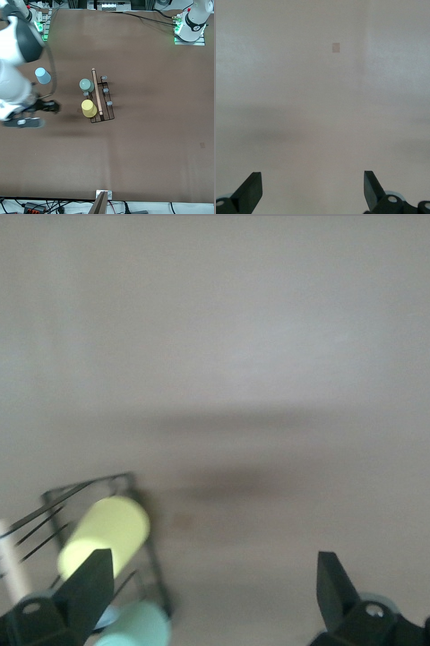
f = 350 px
What's the depth of the yellow cup at (105, 535) in this frame?
roughly 366 millimetres
is the camera less than 700 millimetres away from the green cup at (136, 626)
yep
Please identify which of point (72, 542) and point (77, 370) is nearest the camera.
point (72, 542)
Tell me the distance between the camera and point (179, 284).
roughly 447 millimetres
Work out how far point (35, 305) is from the camera's viewpoint.
roughly 476 millimetres
Is it more than 970 millimetres from the camera to point (254, 441)?
nope
How far is point (126, 595) from where the picture was taken?
roughly 522 millimetres
